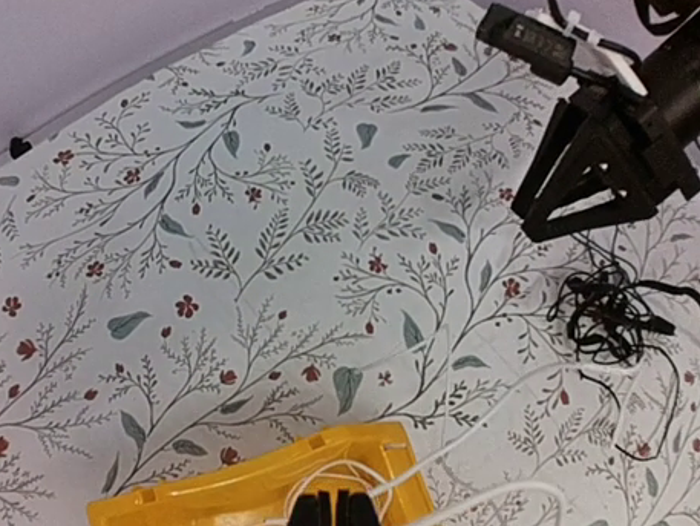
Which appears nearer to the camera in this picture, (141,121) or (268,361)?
(268,361)

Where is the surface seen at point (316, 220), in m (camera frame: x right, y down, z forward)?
(-0.026, -0.033, 0.404)

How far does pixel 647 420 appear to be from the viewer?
0.346 meters

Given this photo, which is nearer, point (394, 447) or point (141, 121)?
point (394, 447)

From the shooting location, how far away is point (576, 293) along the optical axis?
37.3 cm

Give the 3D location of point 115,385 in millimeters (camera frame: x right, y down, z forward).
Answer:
(-158, 84, 324)

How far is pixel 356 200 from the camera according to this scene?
41.8 cm

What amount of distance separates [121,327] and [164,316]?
33 millimetres

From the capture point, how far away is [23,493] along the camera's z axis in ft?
0.912

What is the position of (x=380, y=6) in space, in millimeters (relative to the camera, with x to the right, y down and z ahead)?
(37, -297, 558)

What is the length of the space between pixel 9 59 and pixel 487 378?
1.557 feet

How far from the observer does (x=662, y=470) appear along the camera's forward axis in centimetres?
32.8

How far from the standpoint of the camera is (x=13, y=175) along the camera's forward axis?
15.59 inches

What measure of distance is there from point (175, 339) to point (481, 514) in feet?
0.779

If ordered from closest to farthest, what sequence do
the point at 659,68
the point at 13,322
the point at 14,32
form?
the point at 659,68, the point at 13,322, the point at 14,32

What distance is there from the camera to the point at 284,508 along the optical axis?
0.284 m

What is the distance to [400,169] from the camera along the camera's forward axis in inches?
17.23

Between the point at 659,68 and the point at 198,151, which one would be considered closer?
the point at 659,68

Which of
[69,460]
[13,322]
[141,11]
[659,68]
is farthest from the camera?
[141,11]

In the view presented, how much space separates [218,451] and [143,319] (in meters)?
0.108

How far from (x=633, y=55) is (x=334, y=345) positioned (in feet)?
0.864

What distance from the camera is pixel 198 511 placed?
27.3cm

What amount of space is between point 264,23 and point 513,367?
0.427 meters
